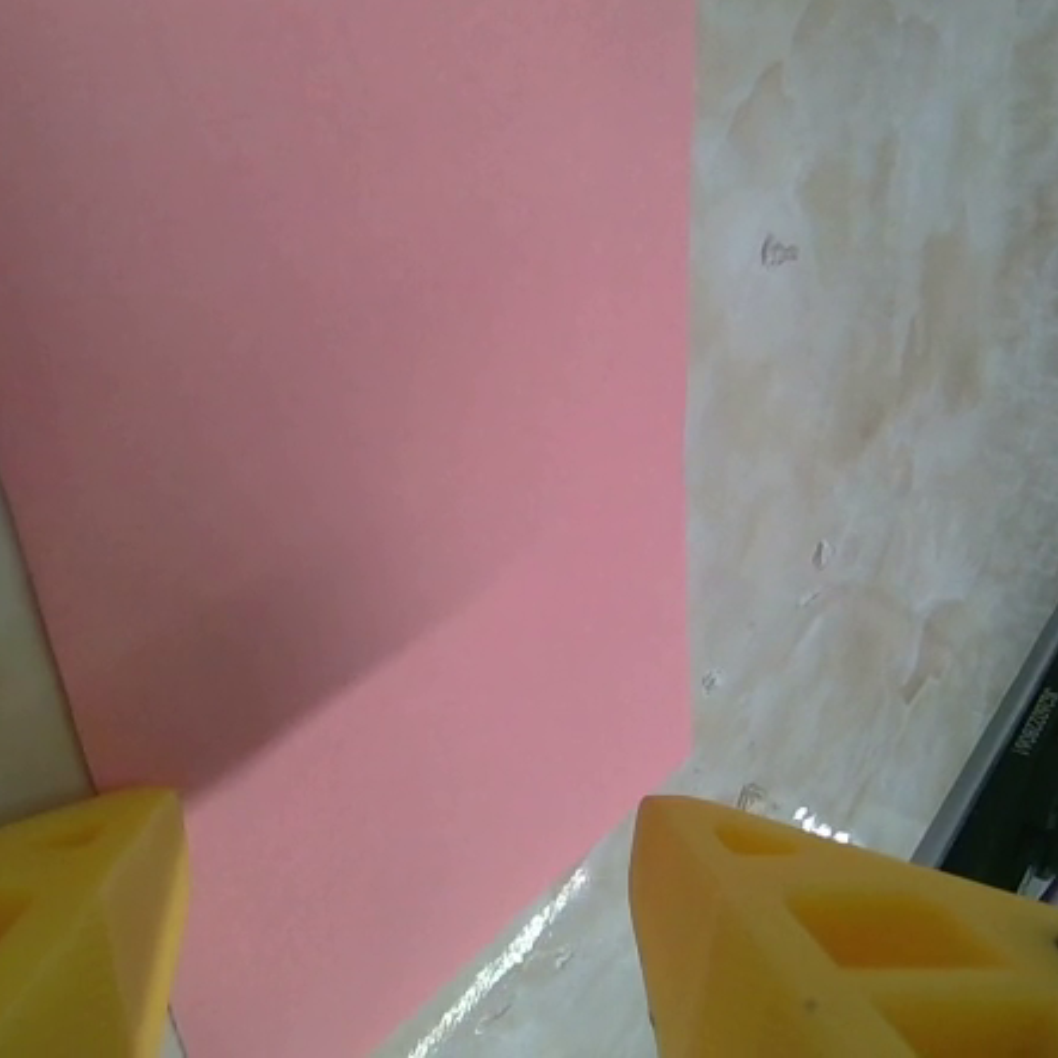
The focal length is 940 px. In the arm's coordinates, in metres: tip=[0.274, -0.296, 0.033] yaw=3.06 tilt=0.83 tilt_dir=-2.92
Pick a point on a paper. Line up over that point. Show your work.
Paper: pixel (347, 440)
Where the gripper would land: (288, 767)
Error right in the image ≈ 0.009 m
Error up in the image ≈ 0.037 m
Image right, in the arm's axes = (cos(yaw), sin(yaw)) = (cos(3.06), sin(3.06)) = (-0.997, 0.082)
Image up, in the arm's axes = (-sin(yaw), cos(yaw)) = (-0.082, -0.997)
Move = error right × image right + error up × image up = 0.009 × (-0.997, 0.082) + 0.037 × (-0.082, -0.997) = (-0.012, -0.036) m
Goal = tip + move = (0.274, -0.296) + (-0.012, -0.036) = (0.262, -0.332) m
Length of the move = √((-0.012)² + (-0.036)²) = 0.038 m
Lined up already (within 0.02 m)? 0.038 ≥ 0.02, so no
